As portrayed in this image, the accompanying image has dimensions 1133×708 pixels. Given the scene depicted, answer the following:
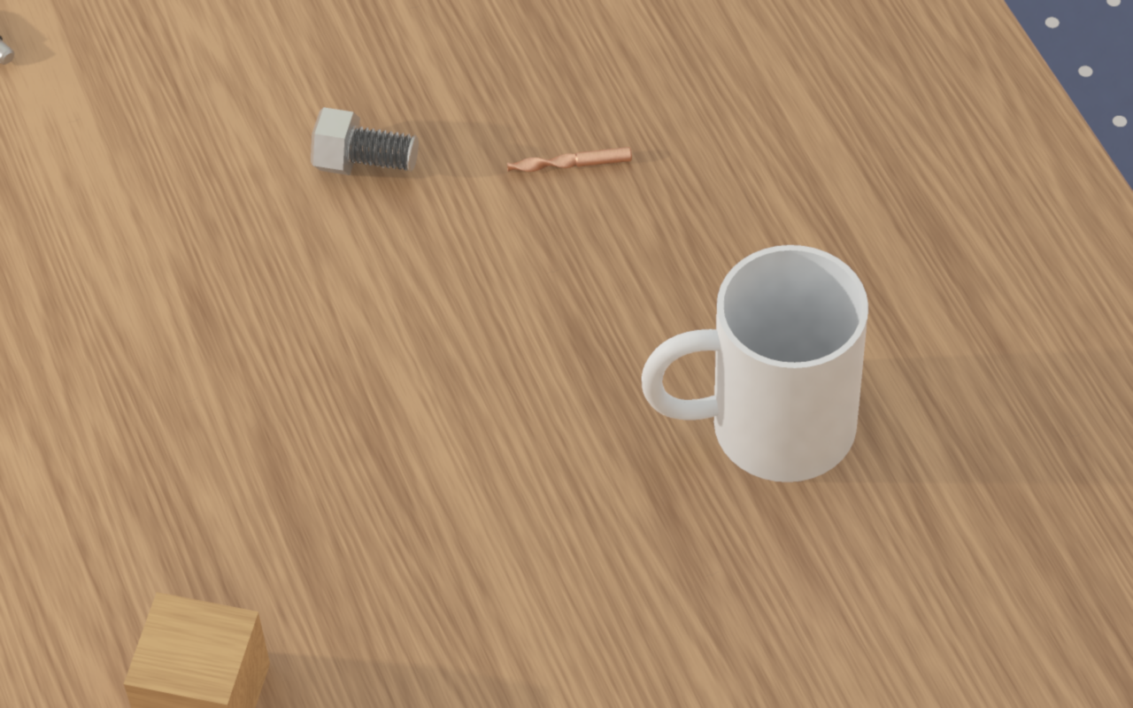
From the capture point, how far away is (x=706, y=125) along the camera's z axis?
1.583 meters

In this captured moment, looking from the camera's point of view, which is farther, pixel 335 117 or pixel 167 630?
pixel 335 117

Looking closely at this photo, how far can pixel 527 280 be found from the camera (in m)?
1.528

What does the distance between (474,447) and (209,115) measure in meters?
0.260

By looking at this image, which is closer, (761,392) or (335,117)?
(761,392)

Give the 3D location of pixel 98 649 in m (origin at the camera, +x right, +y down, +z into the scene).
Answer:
(-0.222, 0.140, 1.413)

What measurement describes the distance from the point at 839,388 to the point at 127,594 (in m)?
0.355

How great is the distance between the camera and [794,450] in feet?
4.696

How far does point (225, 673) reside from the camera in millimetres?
1347

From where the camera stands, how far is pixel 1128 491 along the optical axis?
144.7 centimetres

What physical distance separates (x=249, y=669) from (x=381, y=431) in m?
0.163

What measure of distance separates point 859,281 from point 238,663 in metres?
0.340

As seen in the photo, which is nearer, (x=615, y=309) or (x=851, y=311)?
(x=851, y=311)

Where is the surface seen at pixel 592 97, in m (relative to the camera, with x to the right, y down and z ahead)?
(0.014, -0.138, 1.596)

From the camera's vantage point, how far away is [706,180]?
1562mm

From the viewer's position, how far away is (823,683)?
1392 mm

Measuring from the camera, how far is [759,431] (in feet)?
4.673

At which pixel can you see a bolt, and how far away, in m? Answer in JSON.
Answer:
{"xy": [358, 144], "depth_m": 1.555}
